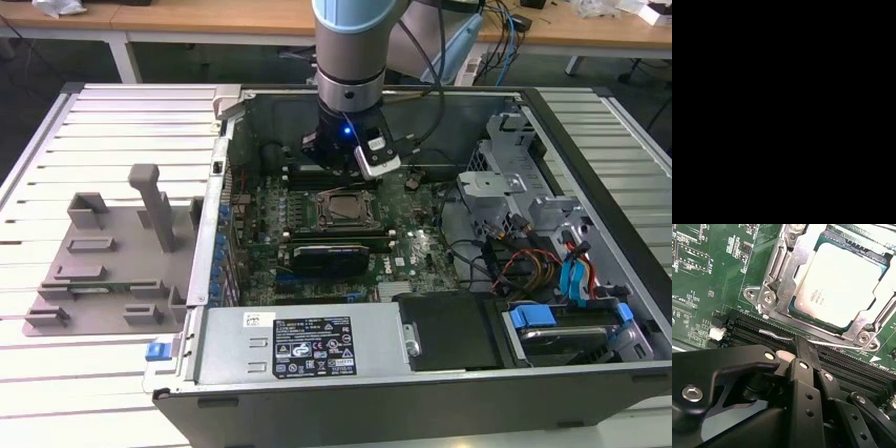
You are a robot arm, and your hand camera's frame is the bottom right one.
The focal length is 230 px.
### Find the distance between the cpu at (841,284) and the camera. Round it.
about 5 inches

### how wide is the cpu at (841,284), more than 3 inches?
no

